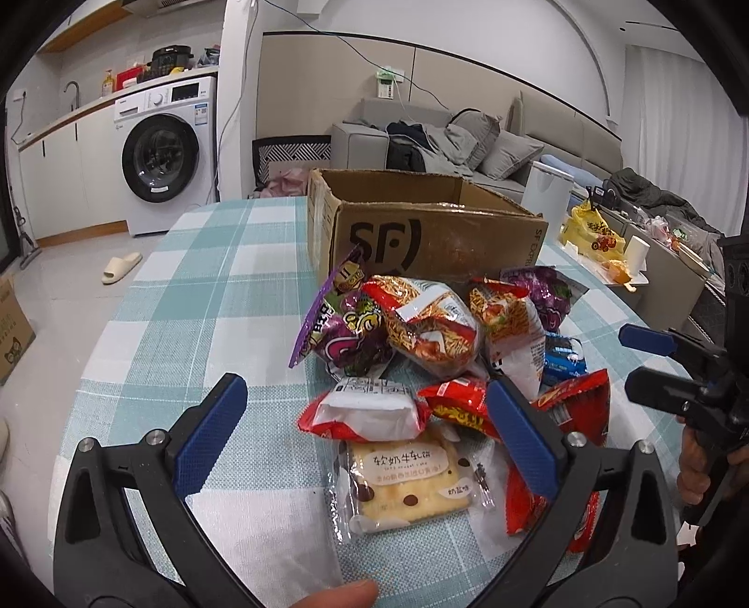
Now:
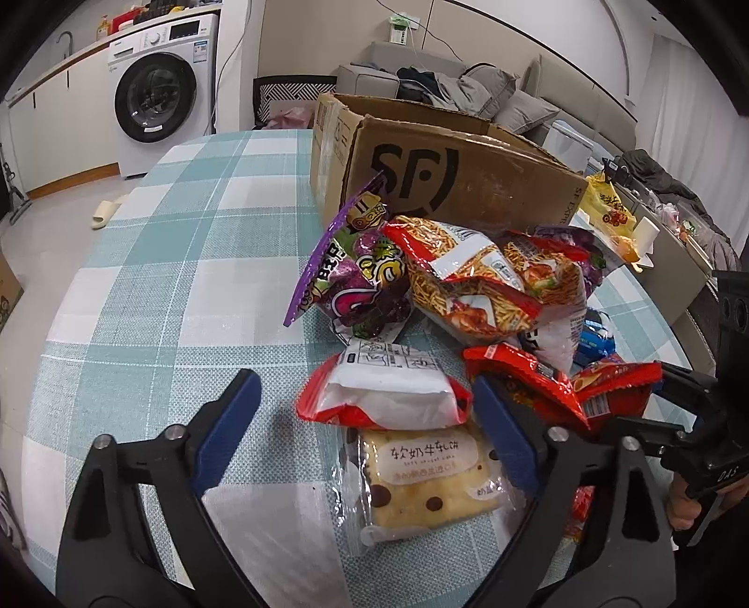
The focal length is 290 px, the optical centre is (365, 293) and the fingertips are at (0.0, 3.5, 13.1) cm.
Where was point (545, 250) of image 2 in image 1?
[499, 292]
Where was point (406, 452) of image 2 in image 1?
[386, 460]
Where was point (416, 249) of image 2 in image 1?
[387, 300]
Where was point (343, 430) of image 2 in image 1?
[336, 444]
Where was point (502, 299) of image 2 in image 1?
[450, 332]
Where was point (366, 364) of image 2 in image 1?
[350, 391]
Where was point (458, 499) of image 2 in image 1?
[432, 498]
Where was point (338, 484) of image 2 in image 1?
[333, 487]
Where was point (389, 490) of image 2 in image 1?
[372, 489]
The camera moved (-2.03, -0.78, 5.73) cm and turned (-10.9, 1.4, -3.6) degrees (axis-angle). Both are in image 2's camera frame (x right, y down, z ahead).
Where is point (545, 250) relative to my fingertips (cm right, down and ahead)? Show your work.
In image 1: (499, 292)
Lens distortion: too large to triangulate
Depth by eye: about 19.6 cm
Right of the camera: about 14.2 cm
Down from the camera: about -3.4 cm
From the fingertips = (right, down, depth) - fingertips = (14.2, -3.4, 19.6) - (0.0, 3.5, 13.1) = (14.2, -6.9, 6.5) cm
If I closed now, would that point be between the fingertips? no
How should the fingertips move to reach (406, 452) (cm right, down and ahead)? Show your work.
In image 1: (386, 460)
Lens distortion: too large to triangulate
Depth by eye: about 15.3 cm
Right of the camera: about 2.5 cm
Down from the camera: about 9.5 cm
From the fingertips = (right, down, depth) - fingertips = (2.5, 9.5, 15.3) - (0.0, 3.5, 13.1) = (2.5, 6.0, 2.2) cm
If I closed now, would that point be between the fingertips? no
